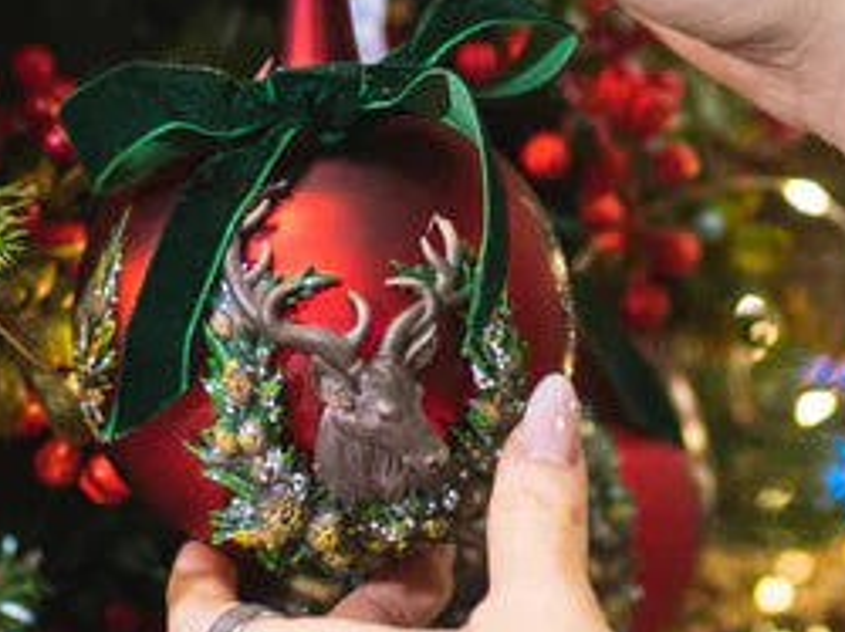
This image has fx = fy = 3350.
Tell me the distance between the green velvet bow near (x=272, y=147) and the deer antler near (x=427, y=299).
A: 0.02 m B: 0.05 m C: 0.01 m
B
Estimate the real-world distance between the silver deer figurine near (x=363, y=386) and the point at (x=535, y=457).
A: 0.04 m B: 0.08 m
A
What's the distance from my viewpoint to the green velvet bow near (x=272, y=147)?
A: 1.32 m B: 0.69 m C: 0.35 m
B
